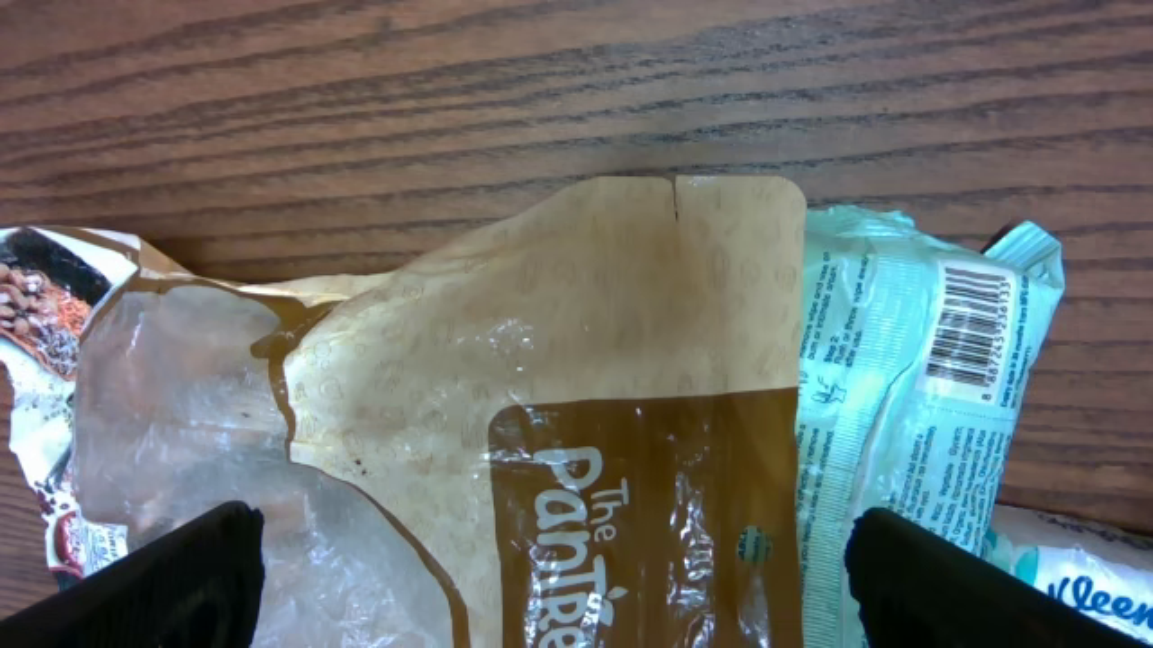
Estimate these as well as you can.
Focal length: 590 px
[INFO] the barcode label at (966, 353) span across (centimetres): 1.5
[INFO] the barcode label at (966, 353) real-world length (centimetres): 2.8
